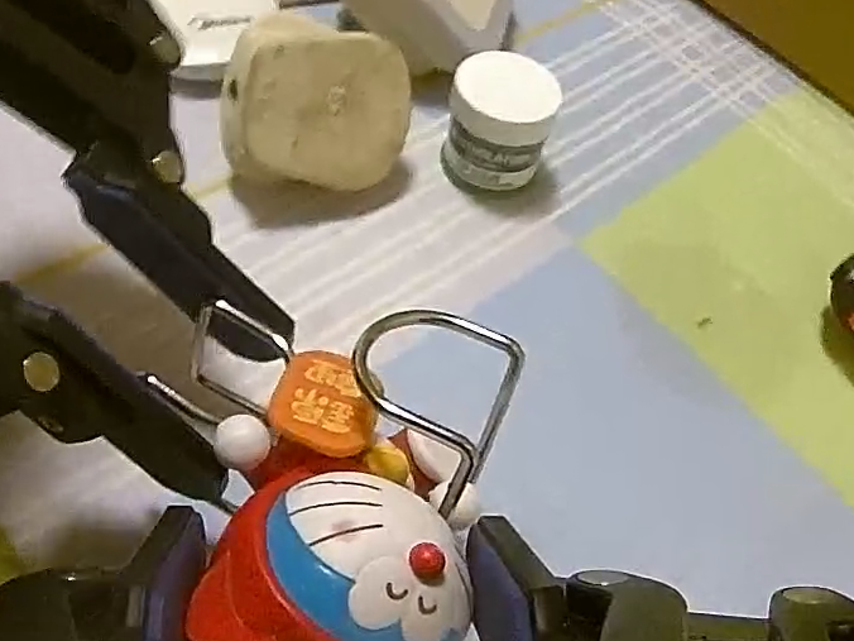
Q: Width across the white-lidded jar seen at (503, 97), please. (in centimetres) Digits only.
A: 2.8
